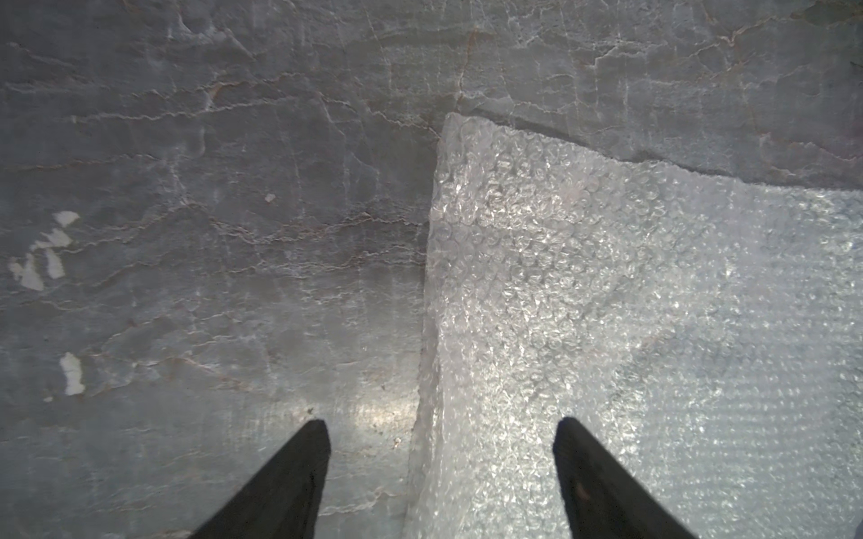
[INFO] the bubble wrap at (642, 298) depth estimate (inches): 7.9
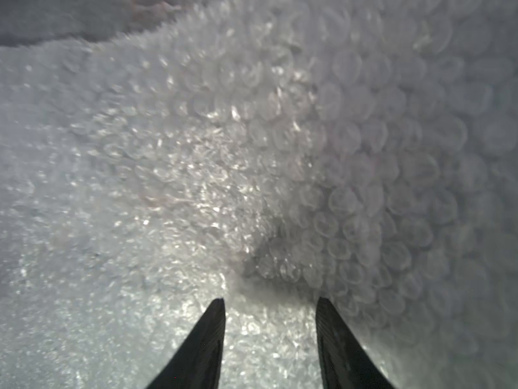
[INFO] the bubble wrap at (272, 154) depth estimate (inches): 3.7
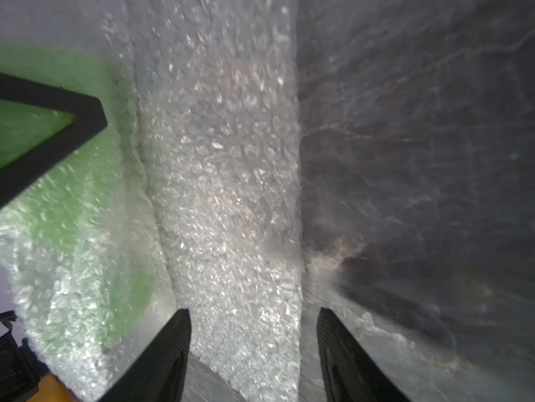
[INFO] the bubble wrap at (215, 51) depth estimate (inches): 4.3
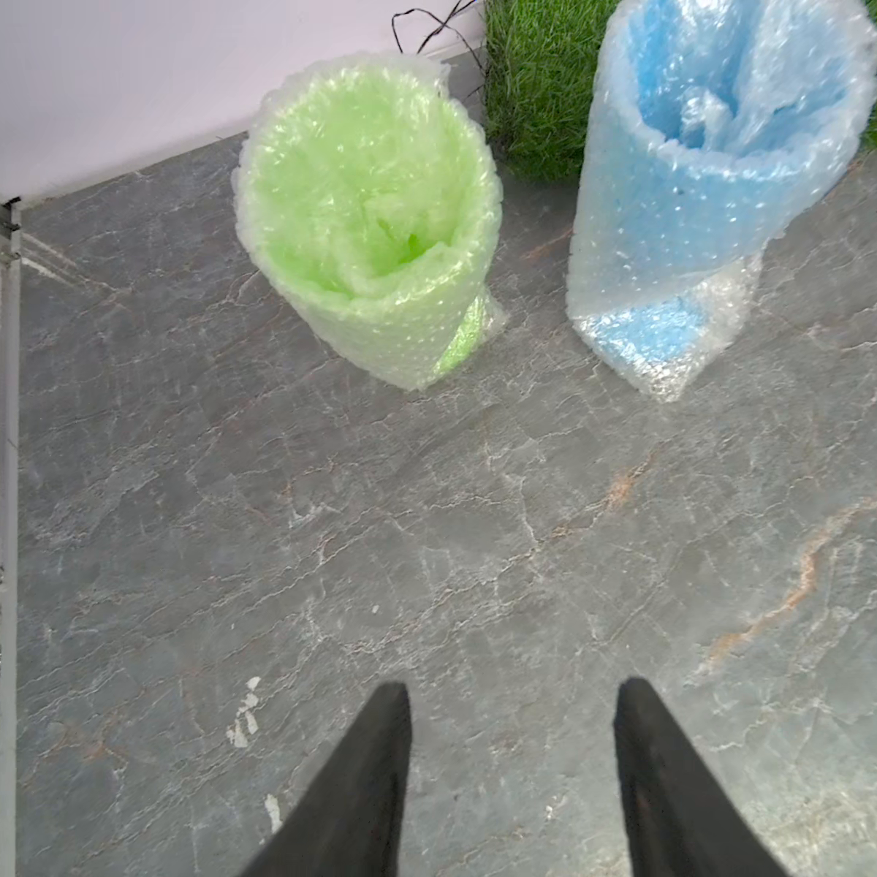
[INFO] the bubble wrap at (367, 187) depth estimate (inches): 7.9
